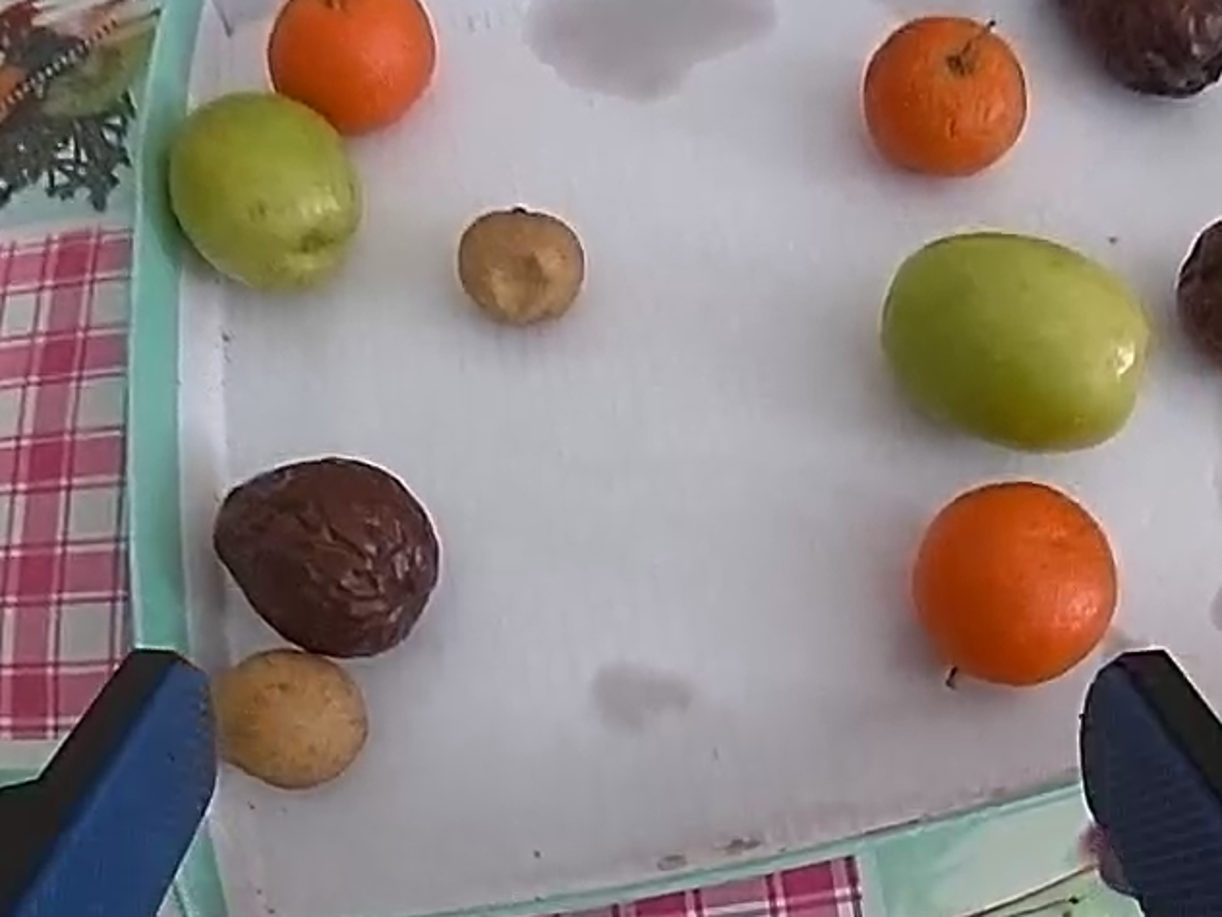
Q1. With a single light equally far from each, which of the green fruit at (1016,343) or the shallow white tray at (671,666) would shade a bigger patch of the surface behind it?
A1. the shallow white tray

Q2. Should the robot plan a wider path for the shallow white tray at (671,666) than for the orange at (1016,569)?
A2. yes

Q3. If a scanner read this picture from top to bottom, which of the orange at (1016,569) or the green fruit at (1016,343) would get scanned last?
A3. the orange

